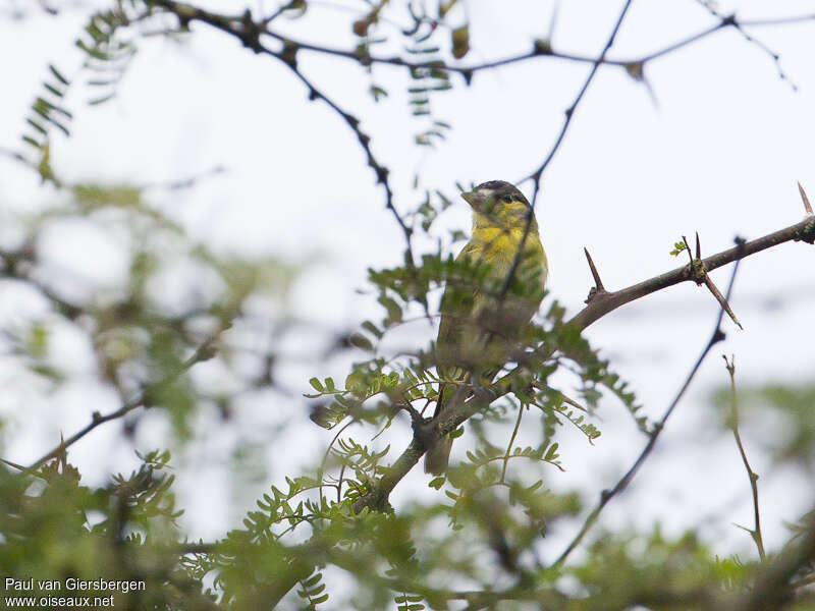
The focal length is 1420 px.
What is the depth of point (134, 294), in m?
0.524
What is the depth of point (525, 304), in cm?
57.0
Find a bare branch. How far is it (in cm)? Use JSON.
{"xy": [651, 440], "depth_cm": 52.9}
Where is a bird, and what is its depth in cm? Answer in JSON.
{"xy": [488, 298], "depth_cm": 56.5}
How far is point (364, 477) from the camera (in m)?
0.692
